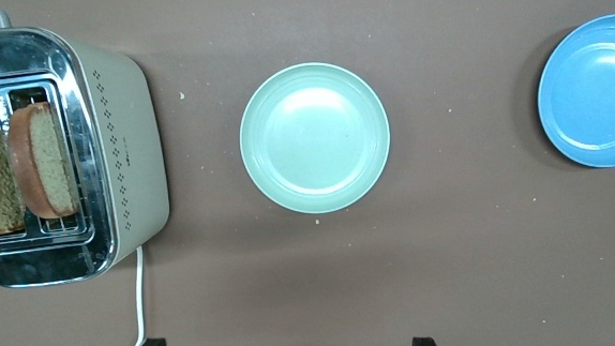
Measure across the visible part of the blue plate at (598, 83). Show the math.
Actual size ≈ 19.4 cm
Opposite edges: (597, 18), (597, 166)
Apparent size = 166 − 18 = 148 px
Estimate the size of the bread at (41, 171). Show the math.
Actual size ≈ 9.9 cm
Opposite edges: (22, 108), (56, 217)
Apparent size = √((56 − 22)² + (217 − 108)²) = 114 px
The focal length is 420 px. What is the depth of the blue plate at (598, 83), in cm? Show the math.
Depth = focal length × actual size ÷ apparent size = 420 × 19.4 ÷ 148 = 55.1 cm
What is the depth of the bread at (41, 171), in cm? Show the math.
Depth = focal length × actual size ÷ apparent size = 420 × 9.9 ÷ 114 = 36.5 cm
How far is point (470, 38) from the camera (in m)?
0.55
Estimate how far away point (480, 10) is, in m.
0.55
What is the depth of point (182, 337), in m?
0.62
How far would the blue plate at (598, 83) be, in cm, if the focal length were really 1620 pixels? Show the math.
Depth = focal length × actual size ÷ apparent size = 1620 × 19.4 ÷ 148 = 212.4 cm
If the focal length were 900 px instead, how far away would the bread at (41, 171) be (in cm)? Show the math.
Depth = focal length × actual size ÷ apparent size = 900 × 9.9 ÷ 114 = 78.2 cm
